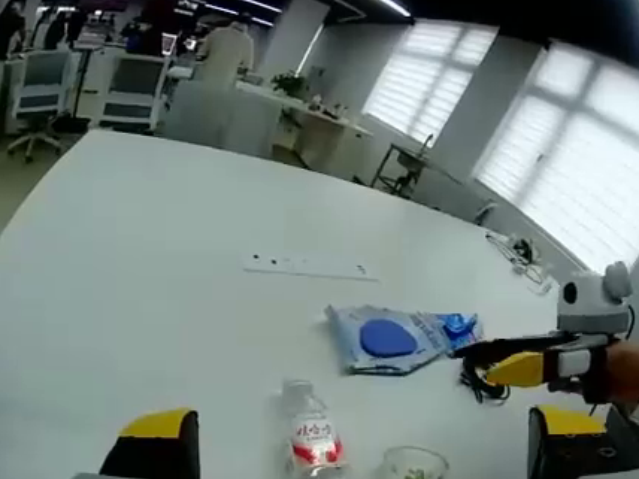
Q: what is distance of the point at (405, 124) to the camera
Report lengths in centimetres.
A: 372.8
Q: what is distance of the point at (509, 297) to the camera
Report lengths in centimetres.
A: 91.9
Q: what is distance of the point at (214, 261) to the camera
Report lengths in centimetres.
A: 49.2
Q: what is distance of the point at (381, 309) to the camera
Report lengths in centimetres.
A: 53.2
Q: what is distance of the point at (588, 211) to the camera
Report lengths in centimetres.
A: 175.4
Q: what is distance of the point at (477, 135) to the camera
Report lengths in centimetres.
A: 277.1
